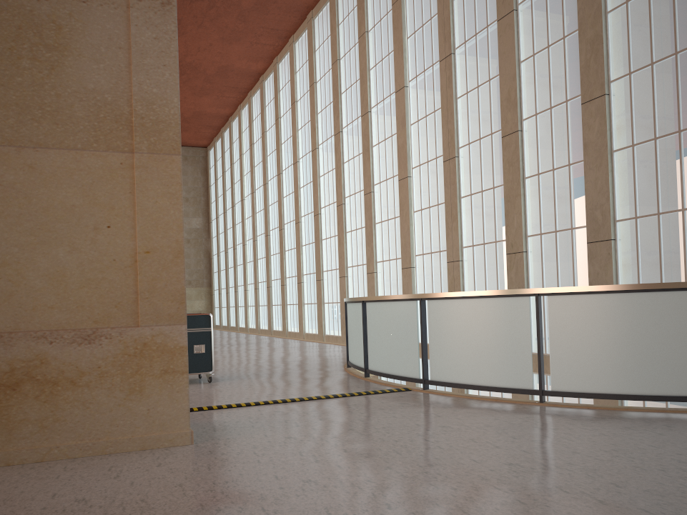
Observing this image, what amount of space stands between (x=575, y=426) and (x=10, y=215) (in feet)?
23.4

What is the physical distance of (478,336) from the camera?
10379 millimetres

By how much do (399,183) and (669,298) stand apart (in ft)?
55.8

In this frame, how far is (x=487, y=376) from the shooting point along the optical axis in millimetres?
10222

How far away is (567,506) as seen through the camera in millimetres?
4801

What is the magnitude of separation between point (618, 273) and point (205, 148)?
52.2m

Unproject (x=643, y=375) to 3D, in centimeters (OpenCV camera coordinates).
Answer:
(419, 165, 878)

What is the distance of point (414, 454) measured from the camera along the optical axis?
6.64 metres

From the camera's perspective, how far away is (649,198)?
47.2 feet

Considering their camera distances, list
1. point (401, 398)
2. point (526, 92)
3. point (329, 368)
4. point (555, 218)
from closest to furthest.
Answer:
point (401, 398) → point (329, 368) → point (555, 218) → point (526, 92)

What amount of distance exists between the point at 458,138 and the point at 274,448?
16337 millimetres

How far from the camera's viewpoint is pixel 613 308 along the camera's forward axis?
901 centimetres

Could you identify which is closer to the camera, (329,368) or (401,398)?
(401,398)

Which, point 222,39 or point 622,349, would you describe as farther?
point 222,39

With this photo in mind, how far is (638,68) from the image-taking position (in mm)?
14732

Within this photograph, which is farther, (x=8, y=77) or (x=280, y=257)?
(x=280, y=257)

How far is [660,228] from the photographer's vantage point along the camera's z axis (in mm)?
14072

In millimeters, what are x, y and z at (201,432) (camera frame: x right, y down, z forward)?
(-1874, 2317, 8251)

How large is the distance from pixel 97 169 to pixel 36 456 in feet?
10.9

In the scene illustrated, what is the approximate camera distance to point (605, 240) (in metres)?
15.4

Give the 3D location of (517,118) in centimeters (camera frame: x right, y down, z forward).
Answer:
(501, -399, 1852)

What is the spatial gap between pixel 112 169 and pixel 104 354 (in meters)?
2.17

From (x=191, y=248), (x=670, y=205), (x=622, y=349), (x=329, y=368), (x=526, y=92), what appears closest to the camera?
(x=622, y=349)
